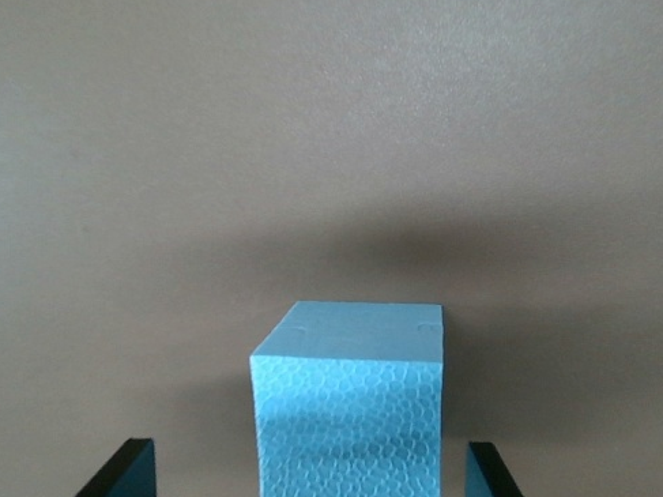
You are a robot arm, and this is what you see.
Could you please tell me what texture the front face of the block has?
A bumpy, cell-like foam texture
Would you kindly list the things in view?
There is a light blue foam block, two dark gripper fingertips and a plain greyish-brown surface.
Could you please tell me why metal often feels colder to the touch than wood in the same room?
Metal conducts heat away from your skin faster than wood does.
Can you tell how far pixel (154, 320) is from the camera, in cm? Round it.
23
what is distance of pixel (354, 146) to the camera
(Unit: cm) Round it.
20
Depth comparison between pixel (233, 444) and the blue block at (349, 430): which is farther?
pixel (233, 444)
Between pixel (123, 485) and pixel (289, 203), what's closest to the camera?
pixel (123, 485)
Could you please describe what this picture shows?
A light blue foam block sits on a plain greyish-brown surface, with the dark tips of a gripper visible on either side of it.
